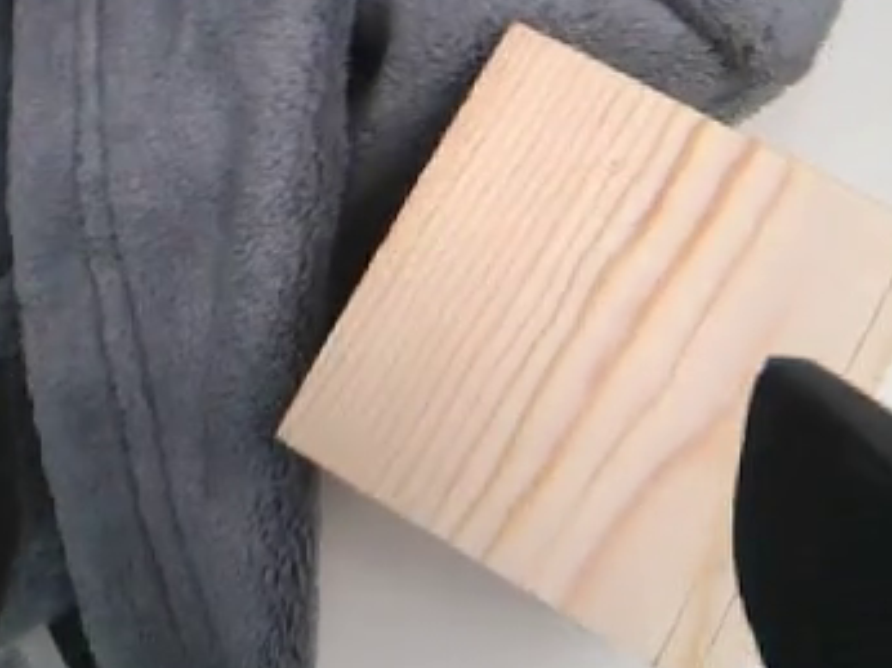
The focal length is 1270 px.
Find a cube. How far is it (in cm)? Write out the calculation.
Position in the image: (625, 367)
Endpoints: (499, 574), (728, 127)
Size in the image = sqrt((728 - 499)^2 + (574 - 127)^2) = 502 px
True size ≈ 8.1 cm
Distance = focal length * true size / size in the image = 1270 * 8.1 / 502 = 20.5 cm
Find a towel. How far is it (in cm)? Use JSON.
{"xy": [184, 104], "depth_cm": 25.2}
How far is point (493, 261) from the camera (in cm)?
20.9
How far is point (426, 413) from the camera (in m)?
0.206
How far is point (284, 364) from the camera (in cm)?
23.2
